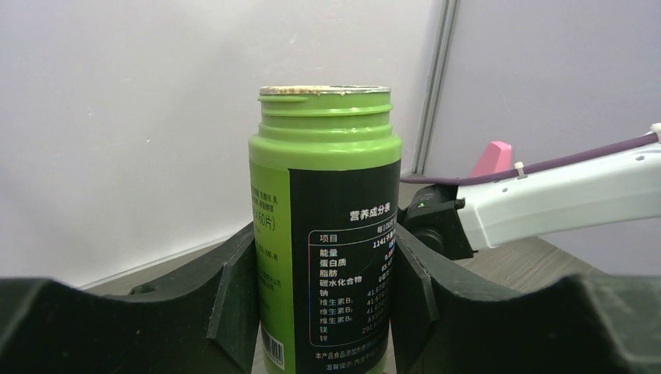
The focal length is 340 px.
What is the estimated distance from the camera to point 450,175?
3.130 feet

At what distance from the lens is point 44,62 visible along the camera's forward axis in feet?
1.478

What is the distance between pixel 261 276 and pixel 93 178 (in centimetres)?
56.0

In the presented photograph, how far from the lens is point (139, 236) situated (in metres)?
0.624

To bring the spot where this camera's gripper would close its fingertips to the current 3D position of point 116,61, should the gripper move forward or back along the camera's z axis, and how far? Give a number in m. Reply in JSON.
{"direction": "forward", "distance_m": 0.346}

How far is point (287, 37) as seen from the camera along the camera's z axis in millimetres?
631

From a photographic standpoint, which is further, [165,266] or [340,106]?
[165,266]

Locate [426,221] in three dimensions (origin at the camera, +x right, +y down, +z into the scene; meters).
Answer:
(0.093, 0.033, 0.323)

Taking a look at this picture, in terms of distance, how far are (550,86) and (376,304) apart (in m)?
0.776

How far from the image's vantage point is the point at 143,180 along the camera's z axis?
586 millimetres

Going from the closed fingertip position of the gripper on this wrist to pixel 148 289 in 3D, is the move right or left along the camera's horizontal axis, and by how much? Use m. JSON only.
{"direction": "left", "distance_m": 0.037}

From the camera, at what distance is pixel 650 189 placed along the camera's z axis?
252 millimetres

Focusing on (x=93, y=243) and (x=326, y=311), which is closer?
(x=326, y=311)

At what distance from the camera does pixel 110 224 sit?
0.584m

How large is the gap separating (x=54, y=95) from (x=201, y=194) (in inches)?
10.83

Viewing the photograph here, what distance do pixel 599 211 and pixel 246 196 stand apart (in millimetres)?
602

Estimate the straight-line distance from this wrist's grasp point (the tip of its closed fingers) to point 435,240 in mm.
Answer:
198

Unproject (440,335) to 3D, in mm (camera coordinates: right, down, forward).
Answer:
(24, 32, 73)

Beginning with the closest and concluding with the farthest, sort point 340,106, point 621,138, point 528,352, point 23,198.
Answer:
point 528,352
point 340,106
point 23,198
point 621,138

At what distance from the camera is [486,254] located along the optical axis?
0.704 m

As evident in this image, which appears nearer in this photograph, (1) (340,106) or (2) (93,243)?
(1) (340,106)

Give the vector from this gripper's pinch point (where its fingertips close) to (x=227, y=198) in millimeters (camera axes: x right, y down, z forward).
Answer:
(-211, 4, 549)

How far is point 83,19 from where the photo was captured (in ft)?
1.495

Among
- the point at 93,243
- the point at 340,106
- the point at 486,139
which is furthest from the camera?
the point at 486,139

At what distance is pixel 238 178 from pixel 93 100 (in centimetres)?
28.0

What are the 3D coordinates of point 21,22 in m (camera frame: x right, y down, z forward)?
(-0.392, -0.208, 0.424)
